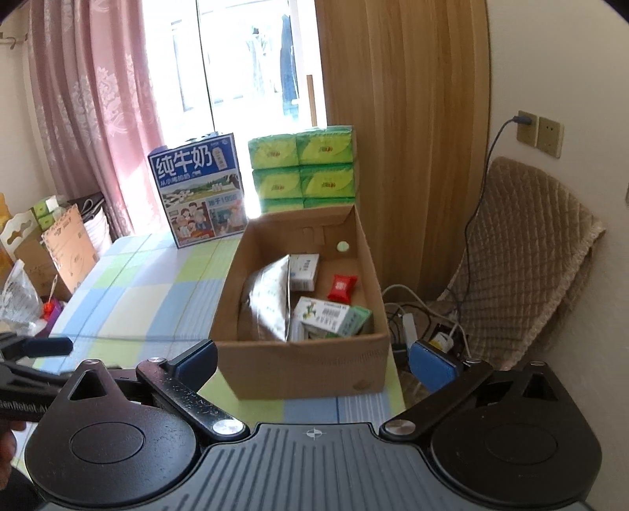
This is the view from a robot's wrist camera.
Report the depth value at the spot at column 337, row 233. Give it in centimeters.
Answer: Roughly 60.3 cm.
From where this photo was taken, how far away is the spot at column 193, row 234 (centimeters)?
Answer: Roughly 75.7 cm.
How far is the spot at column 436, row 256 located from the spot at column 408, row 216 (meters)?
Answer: Roughly 0.203 m.
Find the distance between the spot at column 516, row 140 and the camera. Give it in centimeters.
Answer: Roughly 59.8 cm.
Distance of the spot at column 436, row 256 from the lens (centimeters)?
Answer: Roughly 98.2 cm.
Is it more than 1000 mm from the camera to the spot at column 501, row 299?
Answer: No.
